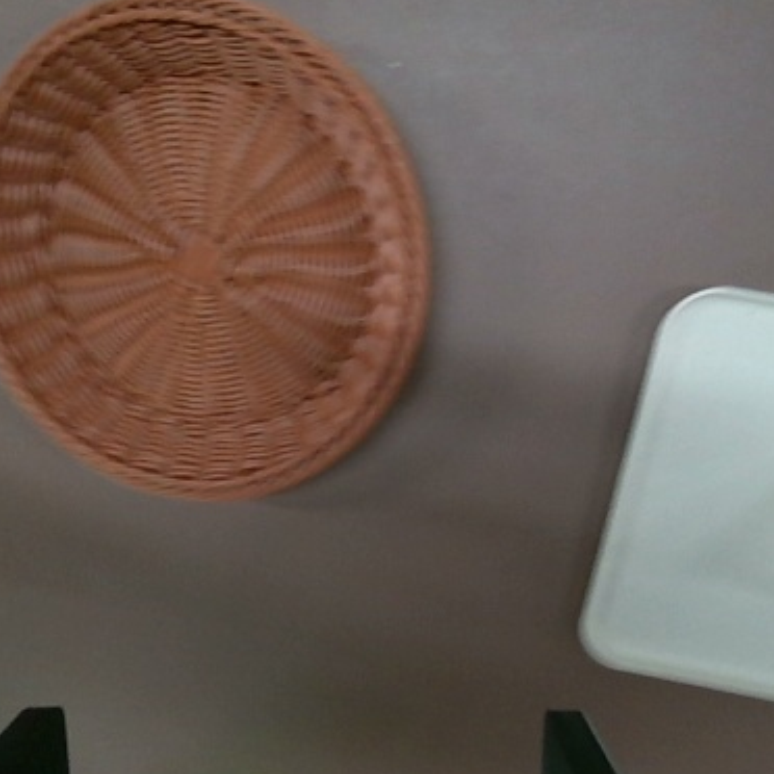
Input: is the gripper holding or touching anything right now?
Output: no, nothing
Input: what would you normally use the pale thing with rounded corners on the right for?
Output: it looks like a tray or shallow container, normally used for holding or carrying things.
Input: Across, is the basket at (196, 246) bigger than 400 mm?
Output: No.
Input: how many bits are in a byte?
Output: eight
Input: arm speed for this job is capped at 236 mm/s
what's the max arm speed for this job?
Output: 236 mm/s
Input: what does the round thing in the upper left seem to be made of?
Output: woven wicker or something like it
